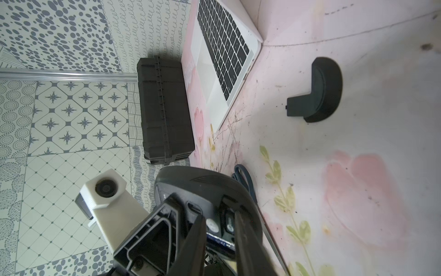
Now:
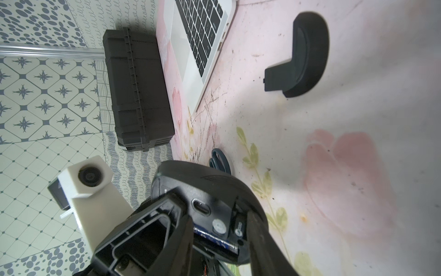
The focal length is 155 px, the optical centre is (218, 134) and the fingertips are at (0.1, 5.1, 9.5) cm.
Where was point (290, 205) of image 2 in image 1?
[313, 218]
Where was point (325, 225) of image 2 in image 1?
[347, 237]
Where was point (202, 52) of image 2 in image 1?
[228, 79]
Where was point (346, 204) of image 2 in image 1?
[365, 216]
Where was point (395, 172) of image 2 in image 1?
[406, 187]
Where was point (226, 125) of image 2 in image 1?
[249, 143]
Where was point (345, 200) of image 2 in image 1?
[364, 212]
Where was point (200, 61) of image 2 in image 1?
[226, 87]
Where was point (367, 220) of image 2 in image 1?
[384, 230]
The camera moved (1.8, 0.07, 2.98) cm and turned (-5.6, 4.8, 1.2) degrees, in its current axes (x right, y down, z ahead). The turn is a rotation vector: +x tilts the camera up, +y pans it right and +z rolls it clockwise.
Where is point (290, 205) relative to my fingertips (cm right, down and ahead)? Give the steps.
Match in image 1: (313, 218)
Lens distortion: small
Corrected for the turn = (313, 218) rotated by (5.6, -4.8, -1.2) degrees = (294, 194)
Shift in y = 194 − 205 = -11 px
Pixels from centre = 194 − 134 = 60 px
Depth = (focal length × move down − pixels from centre × move ahead) ÷ shift = (155 × 0.07 − 60 × 2.98) ÷ (-11) = (10.85 − 178.8) ÷ (-11) = -167.95 ÷ (-11) = 15.3 cm
Right of the camera ≈ 7.2 cm
Down from the camera ≈ 6.5 cm
From the fingertips = (right, down, depth) − fingertips = (7.2, 6.5, 15.3) − (0.1, 5.1, 9.5) = (7.1, 1.4, 5.8) cm
Between the fingers? no
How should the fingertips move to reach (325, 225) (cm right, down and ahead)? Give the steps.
Match in image 1: (347, 237)
Lens distortion: small, but non-square pixels can throw off triangulation
Estimated depth ≈ 11.9 cm
Right of the camera ≈ 8.3 cm
Down from the camera ≈ 6.5 cm
From the fingertips = (right, down, depth) − fingertips = (8.3, 6.5, 11.9) − (0.1, 5.1, 9.5) = (8.2, 1.4, 2.4) cm
Between the fingers? no
